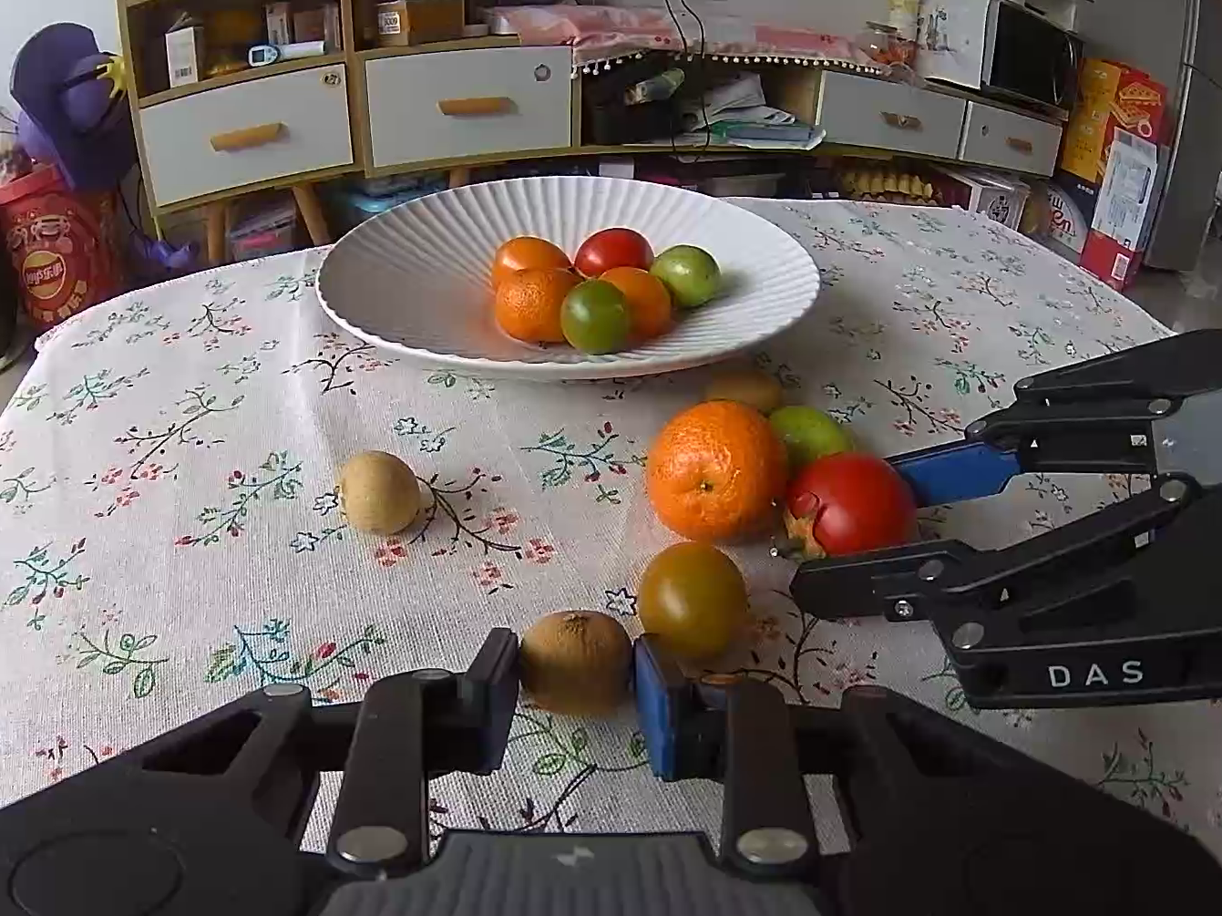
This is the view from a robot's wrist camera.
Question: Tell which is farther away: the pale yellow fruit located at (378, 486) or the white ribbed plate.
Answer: The white ribbed plate is the more distant one.

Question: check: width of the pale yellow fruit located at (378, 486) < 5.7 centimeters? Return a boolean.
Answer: True

